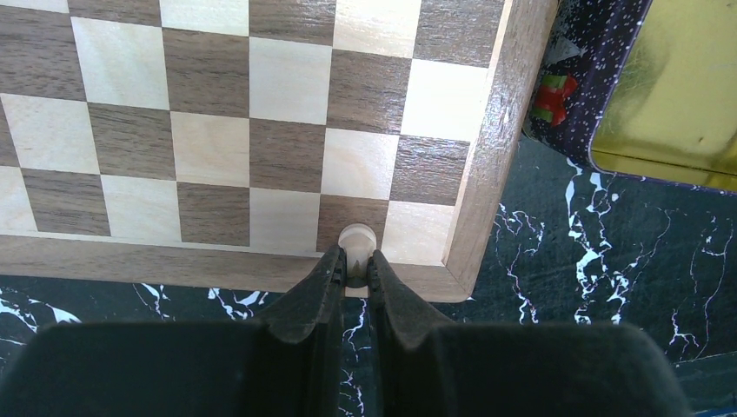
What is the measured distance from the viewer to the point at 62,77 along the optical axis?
0.453ft

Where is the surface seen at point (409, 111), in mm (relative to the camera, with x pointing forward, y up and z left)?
(152, 41, -19)

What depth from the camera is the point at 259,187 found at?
0.16 metres

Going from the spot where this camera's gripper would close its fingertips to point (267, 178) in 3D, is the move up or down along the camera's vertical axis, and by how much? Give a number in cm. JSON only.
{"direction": "up", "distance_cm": 3.2}

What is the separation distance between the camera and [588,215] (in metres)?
0.21

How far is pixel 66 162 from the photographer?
0.497 ft

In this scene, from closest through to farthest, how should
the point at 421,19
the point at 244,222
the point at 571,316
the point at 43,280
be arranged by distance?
the point at 421,19 → the point at 244,222 → the point at 43,280 → the point at 571,316

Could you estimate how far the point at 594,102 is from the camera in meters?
0.13

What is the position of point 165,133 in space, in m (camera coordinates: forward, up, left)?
(0.149, 0.032, 0.079)

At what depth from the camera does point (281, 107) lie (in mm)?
148

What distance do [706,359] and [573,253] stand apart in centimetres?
15.4

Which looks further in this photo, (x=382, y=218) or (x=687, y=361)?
(x=687, y=361)

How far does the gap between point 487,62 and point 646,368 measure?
0.451 ft

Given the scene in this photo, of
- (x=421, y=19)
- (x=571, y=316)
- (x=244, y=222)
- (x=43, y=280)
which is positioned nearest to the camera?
(x=421, y=19)

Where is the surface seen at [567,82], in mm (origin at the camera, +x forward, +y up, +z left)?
(146, 51, -81)

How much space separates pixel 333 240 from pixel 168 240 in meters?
0.07

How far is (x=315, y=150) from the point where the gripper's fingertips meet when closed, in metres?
0.05

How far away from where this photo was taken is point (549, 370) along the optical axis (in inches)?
1.21

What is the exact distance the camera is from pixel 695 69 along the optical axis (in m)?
0.17

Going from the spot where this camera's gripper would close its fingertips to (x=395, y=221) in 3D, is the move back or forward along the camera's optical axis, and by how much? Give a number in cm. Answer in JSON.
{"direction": "forward", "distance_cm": 2.4}

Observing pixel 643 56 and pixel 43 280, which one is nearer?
pixel 643 56

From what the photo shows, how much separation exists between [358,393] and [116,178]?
0.650 feet

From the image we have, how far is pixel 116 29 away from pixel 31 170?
2.79 inches

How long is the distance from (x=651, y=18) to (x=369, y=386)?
0.831 ft

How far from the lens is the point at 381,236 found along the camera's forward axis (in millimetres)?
176

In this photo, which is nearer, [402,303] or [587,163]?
[402,303]

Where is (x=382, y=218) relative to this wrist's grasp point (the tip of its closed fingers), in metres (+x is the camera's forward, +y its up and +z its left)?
(0.023, 0.015, -0.012)
